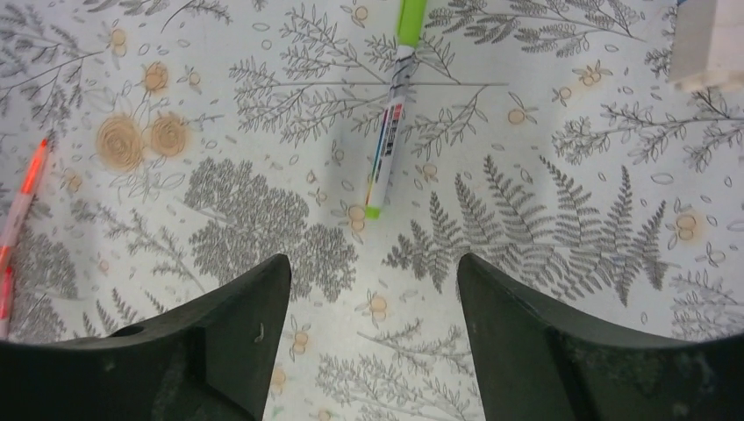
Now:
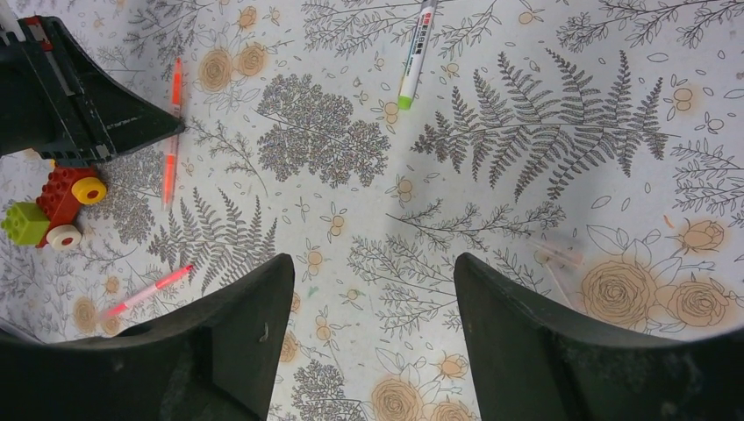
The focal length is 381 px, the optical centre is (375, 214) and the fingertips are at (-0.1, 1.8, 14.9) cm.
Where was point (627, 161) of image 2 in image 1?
[625, 290]
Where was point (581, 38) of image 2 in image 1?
[579, 148]
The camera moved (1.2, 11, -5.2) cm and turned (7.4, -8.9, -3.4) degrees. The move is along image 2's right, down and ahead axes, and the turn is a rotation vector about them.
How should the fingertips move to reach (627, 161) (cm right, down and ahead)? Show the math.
In image 1: (625, 290)
Lens distortion: small
Corrected for the turn = (625, 290) rotated by (-7.4, 8.9, 3.4) degrees = (726, 376)
Parallax in y = 376 − 161 = 215 px
Pixels from centre = 376 − 214 = 162 px
Depth = (focal length × move down − pixels from centre × move ahead) / parallax = (381 × 11 − 162 × (-5.2)) / 215 = (4191 − (-842.4)) / 215 = 5033.4 / 215 = 23.4 cm
Right of the camera ≈ 15.7 cm
Down from the camera ≈ -3.3 cm
From the fingertips = (right, down, depth) − fingertips = (15.7, -3.3, 23.4) − (-0.1, 1.8, 14.9) = (15.8, -5.1, 8.5) cm
Is that point where the fingertips would close? no
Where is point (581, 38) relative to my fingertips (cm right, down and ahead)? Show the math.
In image 1: (579, 148)
Lens distortion: small
Corrected for the turn = (579, 148) rotated by (-7.4, 8.9, 3.4) degrees = (662, 209)
Parallax in y = 209 − 38 = 171 px
Pixels from centre = 209 − 214 = -5 px
Depth = (focal length × move down − pixels from centre × move ahead) / parallax = (381 × 11 − (-5) × (-5.2)) / 171 = (4191 − 26) / 171 = 4165 / 171 = 24.4 cm
Right of the camera ≈ 13.4 cm
Down from the camera ≈ -11.4 cm
From the fingertips = (right, down, depth) − fingertips = (13.4, -11.4, 24.4) − (-0.1, 1.8, 14.9) = (13.5, -13.2, 9.5) cm
Is that point where the fingertips would close? no
